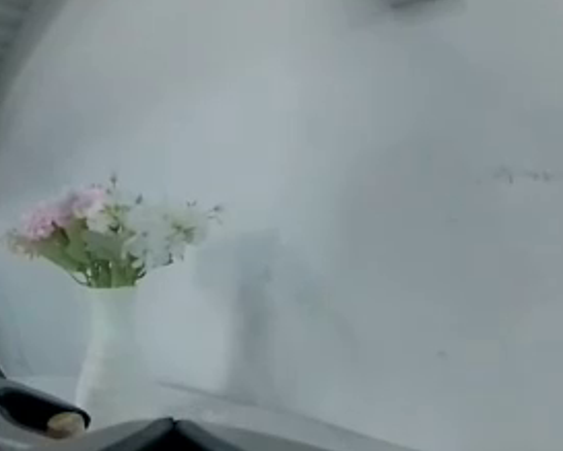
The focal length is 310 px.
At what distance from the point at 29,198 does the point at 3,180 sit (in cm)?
76.9

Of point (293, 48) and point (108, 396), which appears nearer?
point (108, 396)

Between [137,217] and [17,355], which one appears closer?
[137,217]

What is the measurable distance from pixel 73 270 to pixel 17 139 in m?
1.70

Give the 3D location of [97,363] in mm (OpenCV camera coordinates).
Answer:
(-189, 149, 269)

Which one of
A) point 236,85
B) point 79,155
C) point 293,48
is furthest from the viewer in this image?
point 79,155

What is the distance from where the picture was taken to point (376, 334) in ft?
1.27

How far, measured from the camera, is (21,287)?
1.20 meters

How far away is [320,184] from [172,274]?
1.105ft

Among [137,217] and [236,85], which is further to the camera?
[236,85]

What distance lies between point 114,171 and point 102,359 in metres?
0.58

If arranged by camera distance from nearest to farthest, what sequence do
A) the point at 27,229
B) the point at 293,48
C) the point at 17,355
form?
the point at 27,229
the point at 293,48
the point at 17,355

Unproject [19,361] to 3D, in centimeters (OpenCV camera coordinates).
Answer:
(-150.5, 80.7, 127.3)

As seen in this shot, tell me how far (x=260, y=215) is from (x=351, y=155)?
0.16m

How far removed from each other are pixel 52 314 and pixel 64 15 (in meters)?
1.31

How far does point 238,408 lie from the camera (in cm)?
44.7

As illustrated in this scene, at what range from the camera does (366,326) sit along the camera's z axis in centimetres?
39.5

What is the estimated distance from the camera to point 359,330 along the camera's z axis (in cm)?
39.9

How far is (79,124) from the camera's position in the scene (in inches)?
33.40

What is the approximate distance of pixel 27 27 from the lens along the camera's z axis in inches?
54.24

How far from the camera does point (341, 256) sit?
42.1cm

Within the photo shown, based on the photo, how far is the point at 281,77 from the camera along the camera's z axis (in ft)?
1.57

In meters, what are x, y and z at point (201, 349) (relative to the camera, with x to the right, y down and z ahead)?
(-0.139, 0.228, 0.529)
